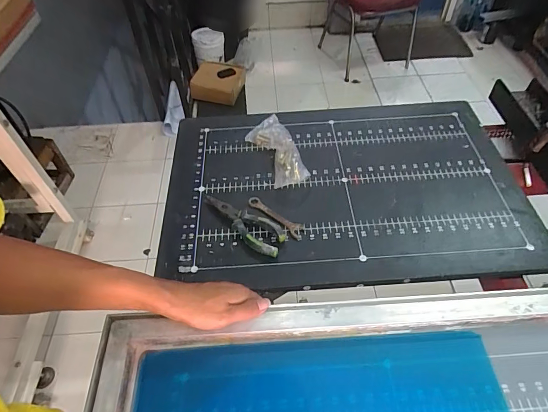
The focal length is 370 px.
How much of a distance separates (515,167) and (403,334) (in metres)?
0.411

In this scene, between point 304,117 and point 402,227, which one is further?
point 304,117

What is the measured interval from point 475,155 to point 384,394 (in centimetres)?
46.4

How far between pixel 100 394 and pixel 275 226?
12.36 inches

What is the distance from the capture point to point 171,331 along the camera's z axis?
1.466 ft

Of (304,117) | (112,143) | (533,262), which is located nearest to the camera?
(533,262)

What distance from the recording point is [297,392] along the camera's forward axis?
1.396ft

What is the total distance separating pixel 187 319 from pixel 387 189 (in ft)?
1.303

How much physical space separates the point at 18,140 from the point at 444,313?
55.21 inches

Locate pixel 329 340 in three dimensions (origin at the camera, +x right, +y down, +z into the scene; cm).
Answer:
(7.1, 17.3, 46.7)

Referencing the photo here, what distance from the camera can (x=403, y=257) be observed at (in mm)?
545

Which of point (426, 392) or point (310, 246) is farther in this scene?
point (310, 246)

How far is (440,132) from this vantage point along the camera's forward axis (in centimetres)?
71.7

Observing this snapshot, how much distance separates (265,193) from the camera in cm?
63.3

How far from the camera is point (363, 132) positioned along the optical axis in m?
0.725

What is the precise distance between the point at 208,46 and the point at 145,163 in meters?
1.013

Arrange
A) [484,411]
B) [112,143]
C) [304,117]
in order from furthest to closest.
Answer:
1. [112,143]
2. [304,117]
3. [484,411]

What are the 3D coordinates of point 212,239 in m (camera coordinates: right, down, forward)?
(-0.096, 0.053, 0.580)

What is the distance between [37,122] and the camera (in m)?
2.417

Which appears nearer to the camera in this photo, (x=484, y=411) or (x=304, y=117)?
(x=484, y=411)

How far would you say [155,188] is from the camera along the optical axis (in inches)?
75.31

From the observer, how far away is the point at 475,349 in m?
0.453

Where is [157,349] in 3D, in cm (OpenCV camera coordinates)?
(-14.8, 18.3, 46.4)
